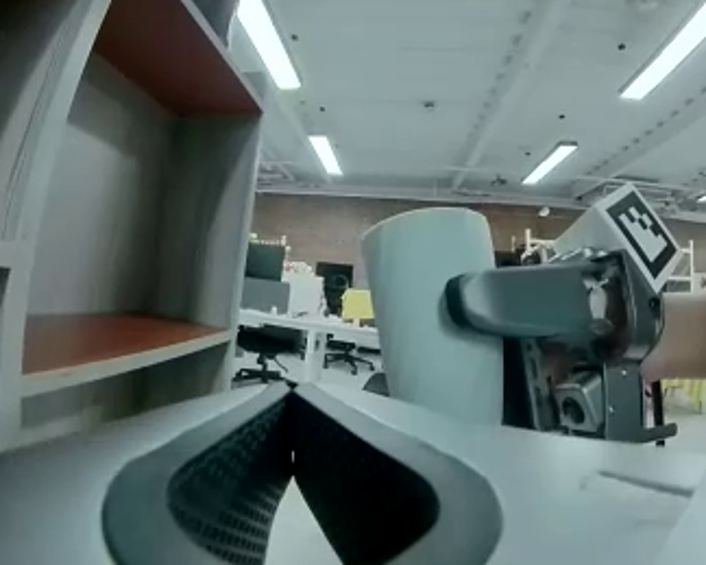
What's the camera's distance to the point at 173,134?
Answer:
36.1 centimeters
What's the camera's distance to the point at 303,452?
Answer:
10.6 centimeters
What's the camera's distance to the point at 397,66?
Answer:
245.1 centimeters
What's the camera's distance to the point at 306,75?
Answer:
261.5 centimeters
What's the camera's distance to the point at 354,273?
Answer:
475.2 centimeters
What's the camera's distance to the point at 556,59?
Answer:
214.8 centimeters
